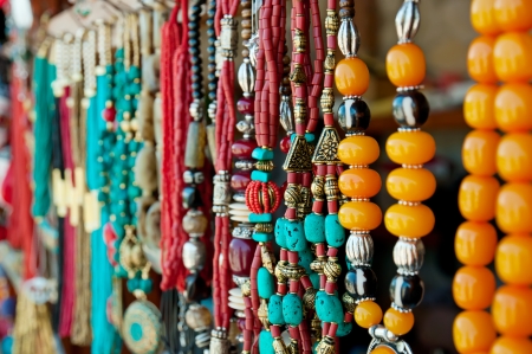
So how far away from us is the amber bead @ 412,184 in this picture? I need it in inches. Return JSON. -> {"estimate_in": 16.4}
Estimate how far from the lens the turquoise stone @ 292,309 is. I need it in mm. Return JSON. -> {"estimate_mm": 473}
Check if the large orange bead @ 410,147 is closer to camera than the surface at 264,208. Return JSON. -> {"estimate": true}
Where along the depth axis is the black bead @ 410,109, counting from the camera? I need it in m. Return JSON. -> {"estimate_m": 0.415}
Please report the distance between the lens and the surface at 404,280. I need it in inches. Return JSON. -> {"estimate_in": 16.8}
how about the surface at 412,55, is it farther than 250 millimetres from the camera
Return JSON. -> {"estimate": true}
